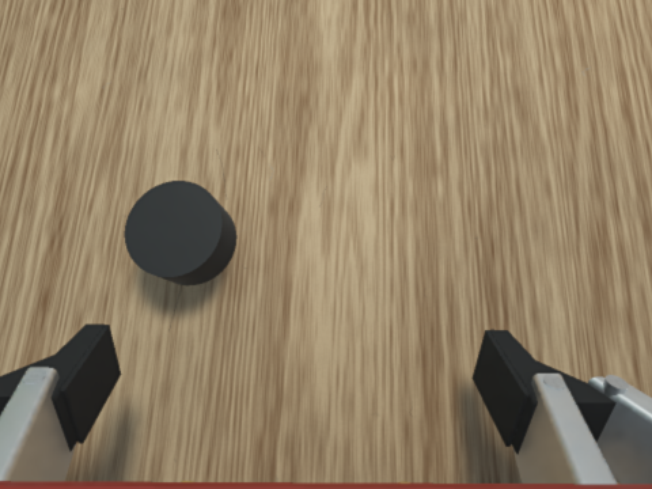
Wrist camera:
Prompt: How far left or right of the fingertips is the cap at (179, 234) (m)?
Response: Best guess: 0.042 m to the left.

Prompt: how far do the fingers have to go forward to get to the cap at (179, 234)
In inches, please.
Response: It's 1.4 in.

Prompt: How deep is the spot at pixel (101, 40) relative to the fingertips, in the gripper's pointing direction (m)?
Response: It's 0.122 m.

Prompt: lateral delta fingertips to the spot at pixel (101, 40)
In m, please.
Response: 0.093 m to the left, more or less.

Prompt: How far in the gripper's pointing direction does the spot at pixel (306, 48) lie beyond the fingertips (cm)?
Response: Roughly 10.5 cm.

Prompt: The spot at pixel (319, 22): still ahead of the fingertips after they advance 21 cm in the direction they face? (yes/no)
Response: no

